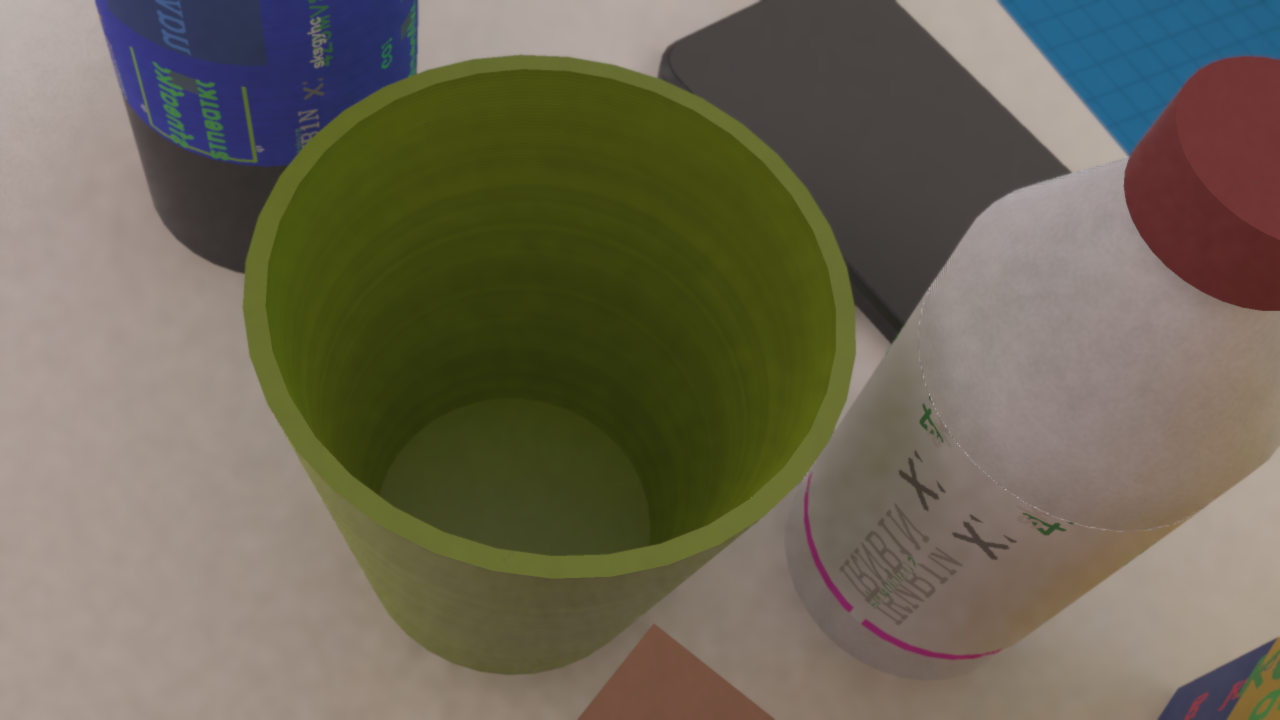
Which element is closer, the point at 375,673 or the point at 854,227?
the point at 375,673

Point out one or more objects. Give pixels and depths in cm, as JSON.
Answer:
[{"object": "bottle", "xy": [1058, 393], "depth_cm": 17.4}]

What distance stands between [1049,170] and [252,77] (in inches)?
7.77

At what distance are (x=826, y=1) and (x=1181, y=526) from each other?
6.30 inches

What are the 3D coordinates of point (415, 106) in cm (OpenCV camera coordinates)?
(-3.5, -3.9, 19.8)

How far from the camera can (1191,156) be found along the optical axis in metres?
0.151

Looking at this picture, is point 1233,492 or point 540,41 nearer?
point 1233,492

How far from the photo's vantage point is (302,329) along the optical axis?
195 millimetres

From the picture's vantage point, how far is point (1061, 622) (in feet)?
0.887

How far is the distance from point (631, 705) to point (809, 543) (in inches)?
5.16

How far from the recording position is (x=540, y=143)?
0.703ft

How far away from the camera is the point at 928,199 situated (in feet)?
1.020

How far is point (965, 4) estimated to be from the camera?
35.9 cm

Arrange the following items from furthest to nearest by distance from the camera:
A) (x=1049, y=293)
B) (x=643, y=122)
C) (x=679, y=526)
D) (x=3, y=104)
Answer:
(x=3, y=104)
(x=679, y=526)
(x=643, y=122)
(x=1049, y=293)

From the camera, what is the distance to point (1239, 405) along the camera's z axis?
0.170 m

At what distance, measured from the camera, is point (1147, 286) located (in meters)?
0.164

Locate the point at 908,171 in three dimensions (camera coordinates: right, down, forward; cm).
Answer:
(6.6, -4.7, 31.4)

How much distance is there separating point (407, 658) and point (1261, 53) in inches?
57.43
